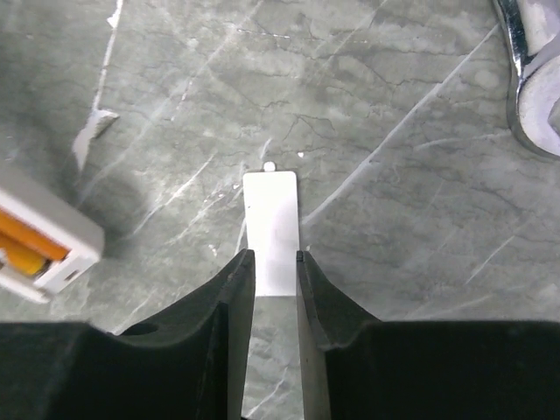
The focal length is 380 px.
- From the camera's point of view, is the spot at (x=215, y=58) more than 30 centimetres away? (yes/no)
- no
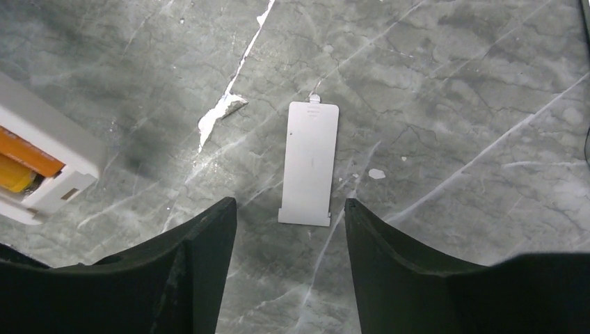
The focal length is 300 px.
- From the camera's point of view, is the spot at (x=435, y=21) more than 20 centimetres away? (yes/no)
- no
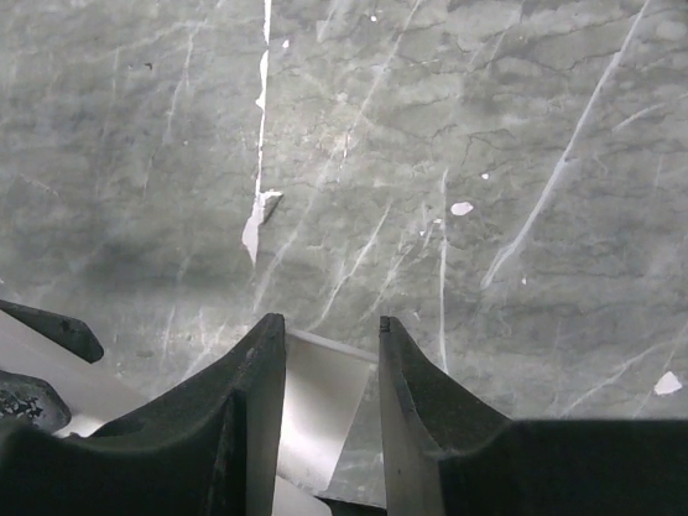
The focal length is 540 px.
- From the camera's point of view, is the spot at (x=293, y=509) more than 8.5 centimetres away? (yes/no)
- yes
